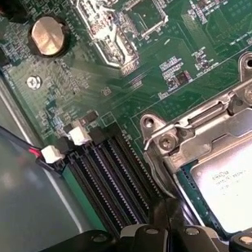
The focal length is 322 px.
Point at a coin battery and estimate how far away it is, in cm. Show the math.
Location: (47, 34)
Endpoints: (40, 18), (60, 54)
Apparent size = √((60 - 40)² + (54 - 18)²) = 41 px
Actual size ≈ 2.1 cm
Distance = focal length × actual size / apparent size = 322 × 2.1 / 41 = 16.5 cm
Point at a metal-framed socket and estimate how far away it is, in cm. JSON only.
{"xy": [205, 126], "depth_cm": 15.0}
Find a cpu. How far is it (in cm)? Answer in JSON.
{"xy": [250, 183], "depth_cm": 14.6}
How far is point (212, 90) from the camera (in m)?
0.151
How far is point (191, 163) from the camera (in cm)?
15.5
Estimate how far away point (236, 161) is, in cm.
14.7
